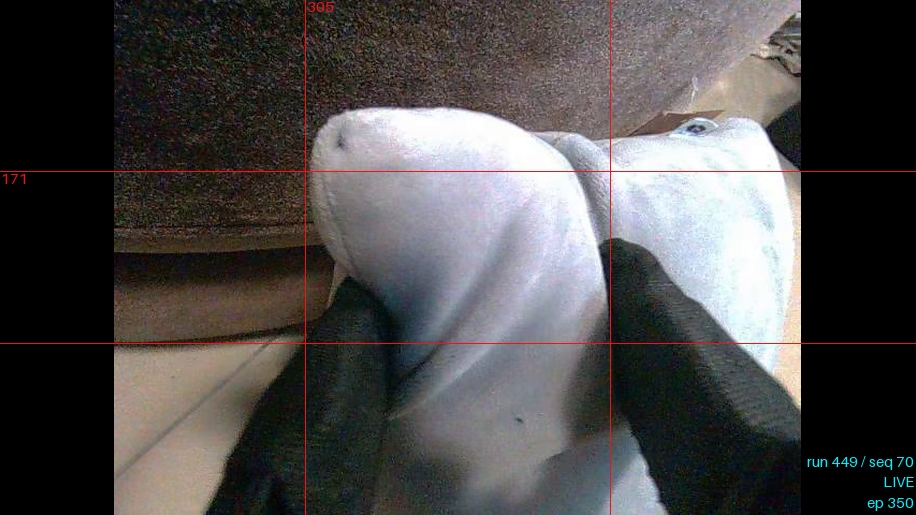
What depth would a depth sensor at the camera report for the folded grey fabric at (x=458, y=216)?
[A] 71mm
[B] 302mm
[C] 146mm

[A]

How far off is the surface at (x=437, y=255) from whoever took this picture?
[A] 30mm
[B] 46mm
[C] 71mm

[C]

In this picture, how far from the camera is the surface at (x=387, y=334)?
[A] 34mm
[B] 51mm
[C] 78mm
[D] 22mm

[C]

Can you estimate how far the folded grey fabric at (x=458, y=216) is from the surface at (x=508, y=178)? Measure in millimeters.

12mm.

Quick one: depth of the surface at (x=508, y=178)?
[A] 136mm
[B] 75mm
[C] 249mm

[B]

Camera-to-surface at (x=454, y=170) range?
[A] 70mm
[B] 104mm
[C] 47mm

[A]

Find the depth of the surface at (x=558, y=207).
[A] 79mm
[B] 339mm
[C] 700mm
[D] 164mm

[A]

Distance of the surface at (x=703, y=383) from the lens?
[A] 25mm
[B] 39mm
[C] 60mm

[C]

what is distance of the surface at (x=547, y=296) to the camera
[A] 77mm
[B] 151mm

[A]

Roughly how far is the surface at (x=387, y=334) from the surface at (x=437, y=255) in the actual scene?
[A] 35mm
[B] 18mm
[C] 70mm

[B]

